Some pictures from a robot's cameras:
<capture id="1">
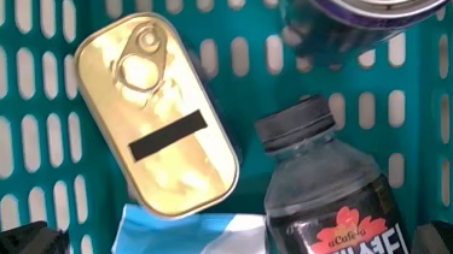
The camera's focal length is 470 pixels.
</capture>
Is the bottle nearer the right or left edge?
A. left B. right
B
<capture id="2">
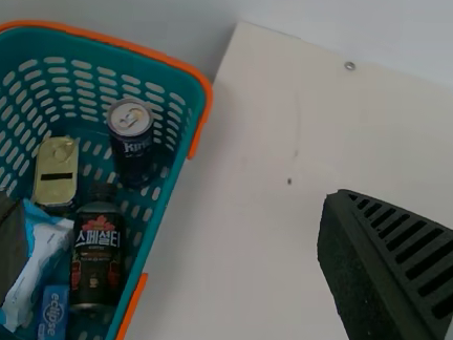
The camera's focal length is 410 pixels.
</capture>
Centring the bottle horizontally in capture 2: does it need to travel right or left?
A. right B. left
A
